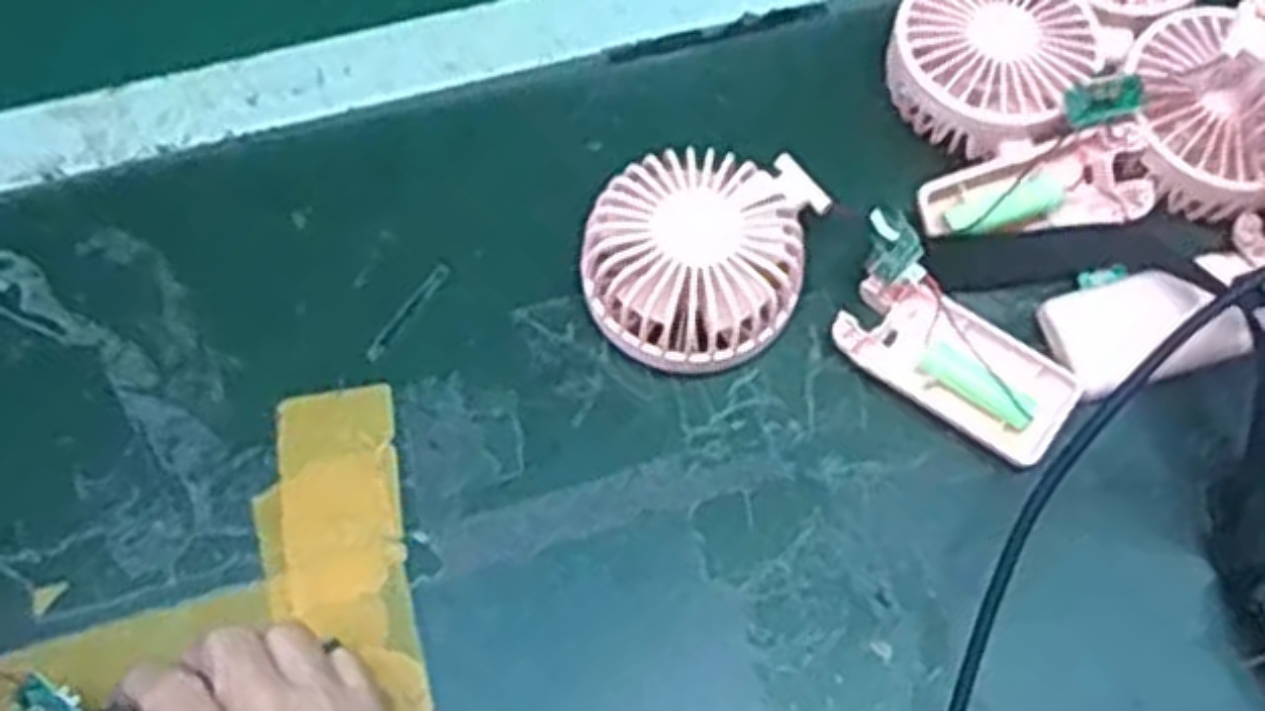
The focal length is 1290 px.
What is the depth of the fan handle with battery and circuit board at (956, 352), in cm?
50.0
